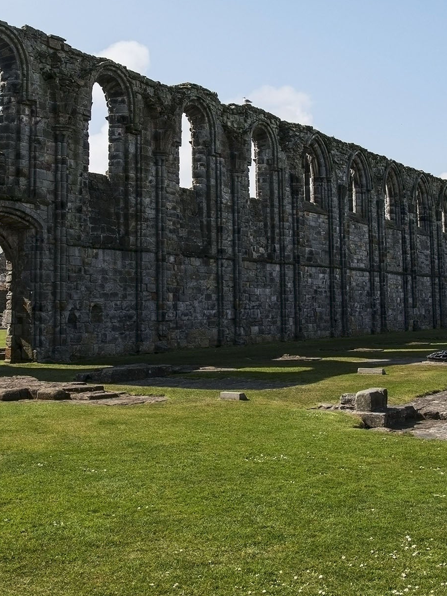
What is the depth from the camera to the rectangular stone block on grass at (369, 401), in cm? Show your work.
Edges: (354, 400), (387, 400)
Real size across the view ≈ 37.4 cm
Size in the image = 387 - 354 = 33 px
Focal length ≈ 830 px
Distance = focal length × real size / size in the image = 830 × 37.4 / 33 = 940.7 cm
